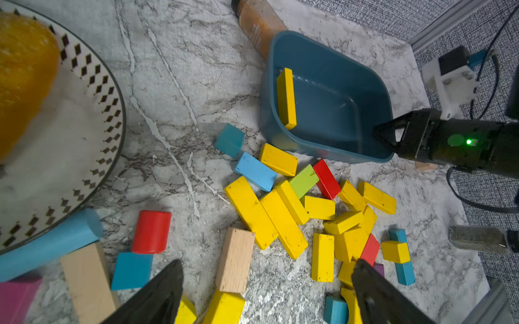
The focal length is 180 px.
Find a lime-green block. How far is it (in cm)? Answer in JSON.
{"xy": [303, 181], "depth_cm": 27.1}
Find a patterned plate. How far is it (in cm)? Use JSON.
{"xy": [112, 112], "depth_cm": 17.6}
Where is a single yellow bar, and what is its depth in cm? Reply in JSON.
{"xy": [287, 97], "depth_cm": 26.5}
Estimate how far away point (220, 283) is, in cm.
18.8
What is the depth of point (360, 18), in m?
0.482
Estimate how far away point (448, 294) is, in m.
0.390
